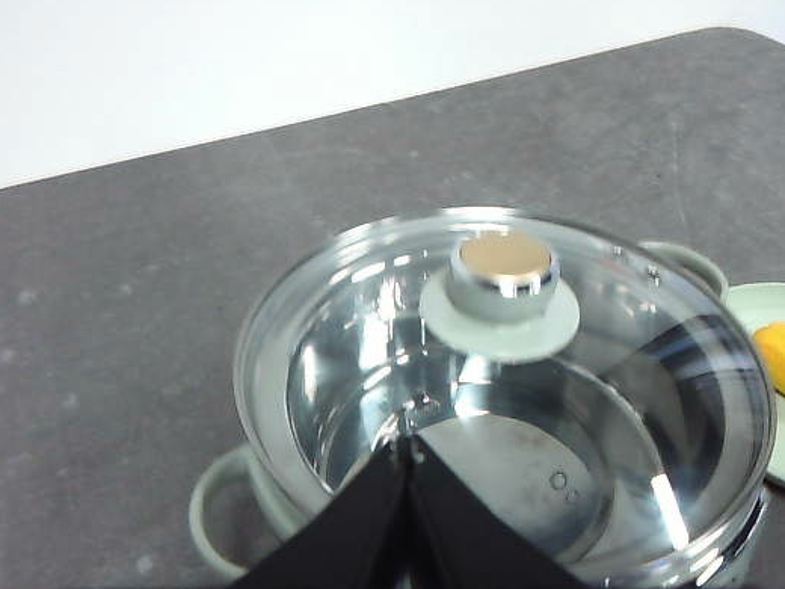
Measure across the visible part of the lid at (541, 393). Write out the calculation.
Real size: about 23.4 cm
Opposite edges: (247, 322), (768, 448)
Apparent size = sqrt((768 - 247)^2 + (448 - 322)^2) = 536 px
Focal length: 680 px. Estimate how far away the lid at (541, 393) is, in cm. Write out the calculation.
Distance = focal length * real size / apparent size = 680 * 23.4 / 536 = 29.7 cm
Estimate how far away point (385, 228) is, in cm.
39.4
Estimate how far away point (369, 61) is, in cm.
78.5
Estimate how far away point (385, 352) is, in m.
0.384
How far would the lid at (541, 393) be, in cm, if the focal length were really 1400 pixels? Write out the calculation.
Distance = focal length * real size / apparent size = 1400 * 23.4 / 536 = 61.1 cm
